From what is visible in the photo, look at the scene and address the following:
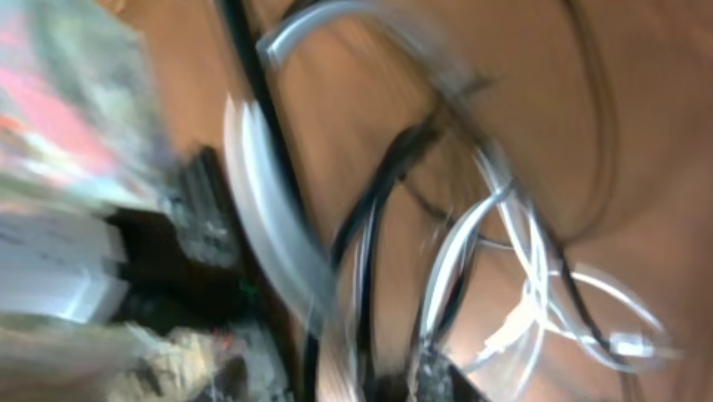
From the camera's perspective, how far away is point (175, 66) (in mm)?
662

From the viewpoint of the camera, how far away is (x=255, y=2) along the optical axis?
615 millimetres

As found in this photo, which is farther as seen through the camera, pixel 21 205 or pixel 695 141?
pixel 21 205

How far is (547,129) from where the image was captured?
380mm

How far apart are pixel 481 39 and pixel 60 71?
71.6 centimetres

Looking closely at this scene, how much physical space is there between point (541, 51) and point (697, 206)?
0.541 feet

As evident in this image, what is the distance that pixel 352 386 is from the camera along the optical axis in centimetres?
38.8

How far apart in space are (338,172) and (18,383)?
138.4 cm

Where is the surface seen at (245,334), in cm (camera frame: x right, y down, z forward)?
(-10.0, 12.0, 42.1)

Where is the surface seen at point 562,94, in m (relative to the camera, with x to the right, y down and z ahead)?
(0.157, -0.081, 0.383)

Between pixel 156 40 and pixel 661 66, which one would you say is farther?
pixel 156 40

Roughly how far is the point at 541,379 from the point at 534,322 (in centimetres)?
3.8

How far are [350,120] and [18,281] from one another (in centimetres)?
31.1

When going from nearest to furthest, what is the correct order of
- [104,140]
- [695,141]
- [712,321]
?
1. [712,321]
2. [695,141]
3. [104,140]

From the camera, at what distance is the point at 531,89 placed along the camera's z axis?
39.6 cm

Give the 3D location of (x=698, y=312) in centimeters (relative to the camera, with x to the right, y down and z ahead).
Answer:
(20.5, 6.7, 29.9)

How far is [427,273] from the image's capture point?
38.9 cm

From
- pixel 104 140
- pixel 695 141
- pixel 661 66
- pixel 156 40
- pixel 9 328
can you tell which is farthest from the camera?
pixel 9 328

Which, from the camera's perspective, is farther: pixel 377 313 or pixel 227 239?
pixel 227 239

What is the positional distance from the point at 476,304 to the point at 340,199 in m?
0.160

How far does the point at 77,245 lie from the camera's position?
304mm

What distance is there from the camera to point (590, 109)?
0.369 meters

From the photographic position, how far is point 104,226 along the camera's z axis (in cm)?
32.9
